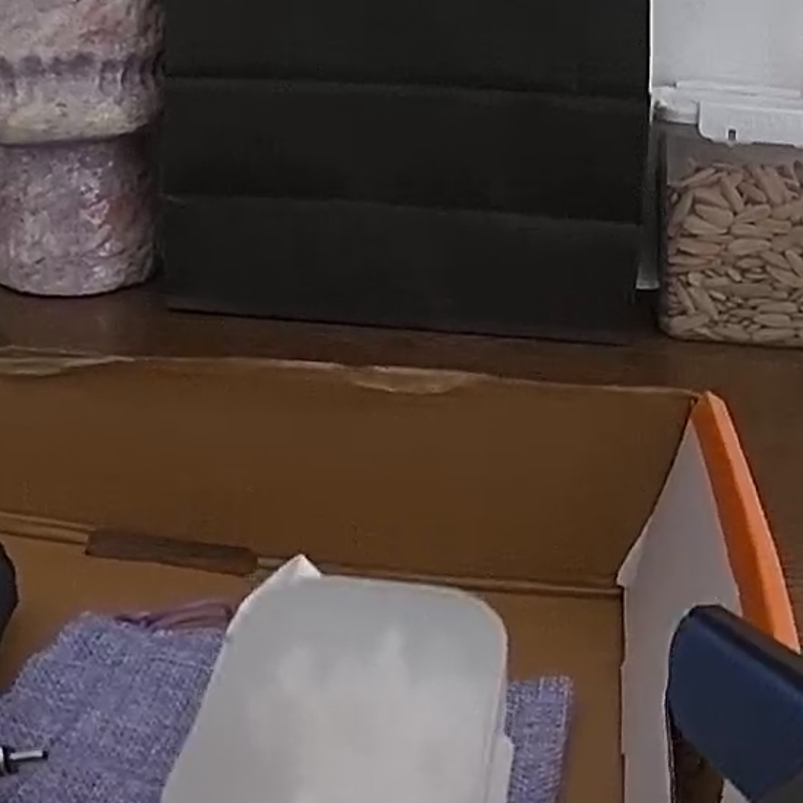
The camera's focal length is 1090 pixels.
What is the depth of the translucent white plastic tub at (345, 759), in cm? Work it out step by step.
Physical span ≈ 4.6 cm
Edge pixels: (186, 742), (508, 742)
Span in the image = 508 - 186 = 322 px
Distance from the camera = focal length · physical span / span in the image = 1090 · 4.6 / 322 = 15.6 cm
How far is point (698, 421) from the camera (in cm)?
28.8
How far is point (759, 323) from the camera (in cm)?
53.9
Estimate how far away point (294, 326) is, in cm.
58.0
